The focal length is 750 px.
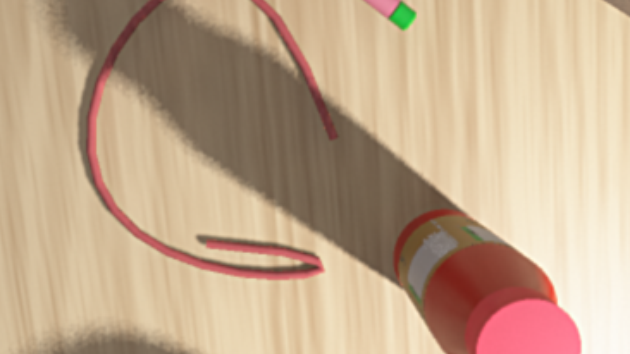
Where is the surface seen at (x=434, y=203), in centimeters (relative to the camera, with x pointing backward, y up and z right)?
(-31.6, -1.1, 5.0)

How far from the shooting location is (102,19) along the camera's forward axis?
0.298 m

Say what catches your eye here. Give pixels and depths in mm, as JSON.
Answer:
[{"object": "bottle", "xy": [487, 305], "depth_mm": 217}]

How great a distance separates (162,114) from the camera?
30.4 centimetres

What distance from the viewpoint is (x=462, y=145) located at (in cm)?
31.3

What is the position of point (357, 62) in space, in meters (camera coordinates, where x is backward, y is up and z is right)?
(-0.306, 0.046, 0.017)

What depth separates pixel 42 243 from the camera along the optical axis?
1.012 feet

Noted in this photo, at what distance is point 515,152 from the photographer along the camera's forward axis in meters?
0.315

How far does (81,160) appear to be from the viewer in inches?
12.00

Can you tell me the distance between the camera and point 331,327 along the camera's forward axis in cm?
32.1

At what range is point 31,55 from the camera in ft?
0.978
